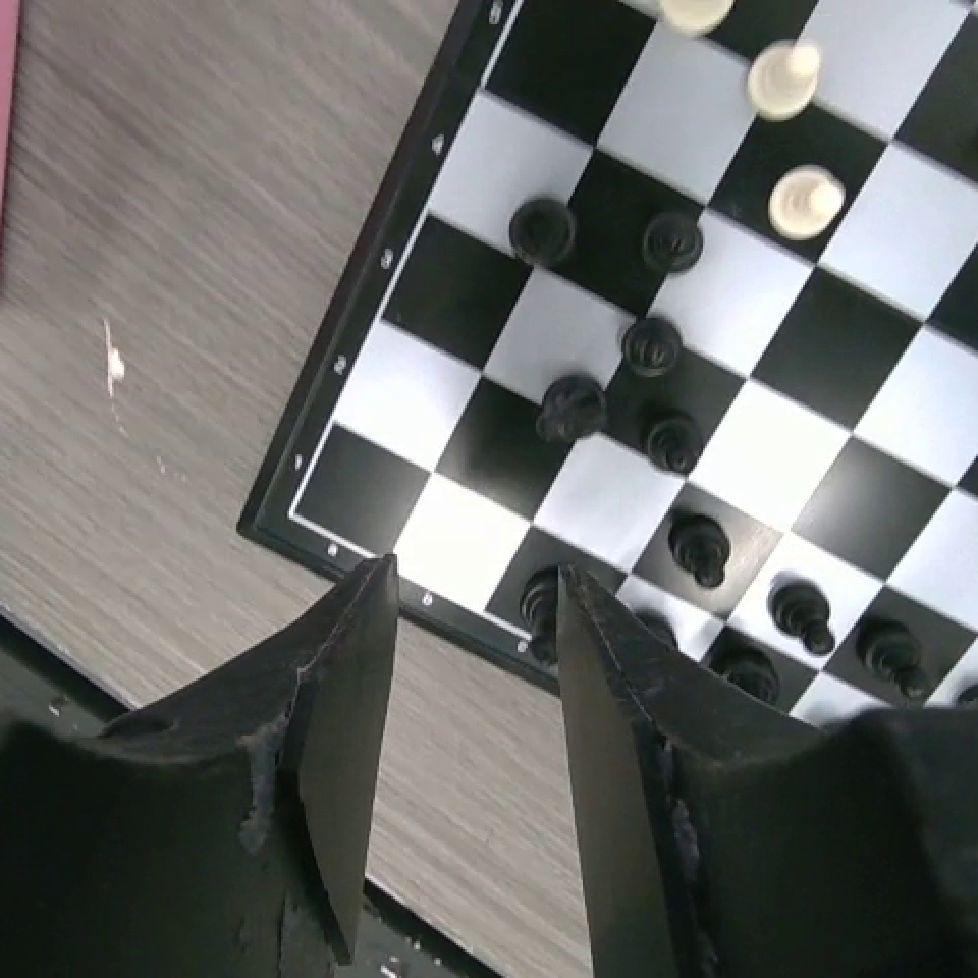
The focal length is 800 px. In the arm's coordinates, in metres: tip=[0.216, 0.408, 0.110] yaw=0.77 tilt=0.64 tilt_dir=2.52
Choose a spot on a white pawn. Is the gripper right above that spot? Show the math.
White pawn: pixel (781, 80)
Where the gripper would land: (513, 484)
Gap right in the picture ≈ 0.061 m
Gap up in the picture ≈ 0.101 m
Picture right, in the arm's axes = (cos(yaw), sin(yaw)) = (cos(0.77), sin(0.77)) = (0.718, 0.696)
Picture up, in the arm's axes = (-sin(yaw), cos(yaw)) = (-0.696, 0.718)
Move = gap right × picture right + gap up × picture up = 0.061 × (0.718, 0.696) + 0.101 × (-0.696, 0.718) = (-0.026, 0.115) m
Target = tip + move = (0.216, 0.408) + (-0.026, 0.115) = (0.190, 0.523) m
Distance to move = √((-0.026)² + 0.115²) = 0.118 m
Lined up (within 0.02 m)? 0.118 ≥ 0.02, so no
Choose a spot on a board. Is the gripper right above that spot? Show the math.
Board: pixel (907, 457)
Where the gripper would land: (513, 484)
Gap right in the picture ≈ 0.104 m
Gap up in the picture ≈ 0.012 m
Picture right, in the arm's axes = (cos(yaw), sin(yaw)) = (cos(0.77), sin(0.77)) = (0.718, 0.696)
Picture up, in the arm's axes = (-sin(yaw), cos(yaw)) = (-0.696, 0.718)
Move = gap right × picture right + gap up × picture up = 0.104 × (0.718, 0.696) + 0.012 × (-0.696, 0.718) = (0.066, 0.081) m
Target = tip + move = (0.216, 0.408) + (0.066, 0.081) = (0.282, 0.489) m
Distance to move = √(0.066² + 0.081²) = 0.104 m
Lined up (within 0.02 m)? 0.104 ≥ 0.02, so no
